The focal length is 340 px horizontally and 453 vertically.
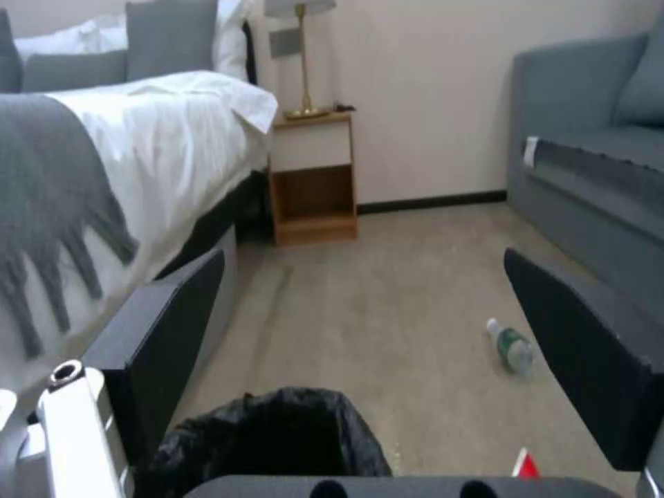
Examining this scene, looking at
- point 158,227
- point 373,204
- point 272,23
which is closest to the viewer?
point 158,227

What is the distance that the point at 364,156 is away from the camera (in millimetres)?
1840

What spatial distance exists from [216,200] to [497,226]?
124.2 centimetres

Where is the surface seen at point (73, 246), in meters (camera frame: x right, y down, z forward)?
(-0.366, -0.007, 0.472)

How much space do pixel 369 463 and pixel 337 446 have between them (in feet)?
0.240

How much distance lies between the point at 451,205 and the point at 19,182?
5.926 feet

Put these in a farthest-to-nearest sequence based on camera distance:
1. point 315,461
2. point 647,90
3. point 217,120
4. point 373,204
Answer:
point 373,204 > point 647,90 > point 217,120 > point 315,461

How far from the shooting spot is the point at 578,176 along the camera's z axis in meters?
1.124

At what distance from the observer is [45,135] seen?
0.465 meters

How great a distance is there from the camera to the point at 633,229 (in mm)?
910

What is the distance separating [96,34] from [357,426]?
183.6 cm

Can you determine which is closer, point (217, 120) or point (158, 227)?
point (158, 227)

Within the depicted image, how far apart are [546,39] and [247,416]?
1941mm

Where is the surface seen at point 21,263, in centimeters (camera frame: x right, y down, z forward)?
(-37.1, 0.9, 40.0)

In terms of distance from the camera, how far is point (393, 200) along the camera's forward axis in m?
1.894

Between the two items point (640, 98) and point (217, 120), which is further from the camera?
point (640, 98)

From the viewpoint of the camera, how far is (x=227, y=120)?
1.149 m

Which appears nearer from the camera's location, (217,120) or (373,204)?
(217,120)

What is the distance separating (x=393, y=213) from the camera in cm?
187.9

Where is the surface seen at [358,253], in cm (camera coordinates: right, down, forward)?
(10.8, 0.1, 148.0)

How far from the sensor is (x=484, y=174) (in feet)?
6.009

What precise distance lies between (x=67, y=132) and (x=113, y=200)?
0.310 ft

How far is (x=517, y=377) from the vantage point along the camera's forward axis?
0.796 m
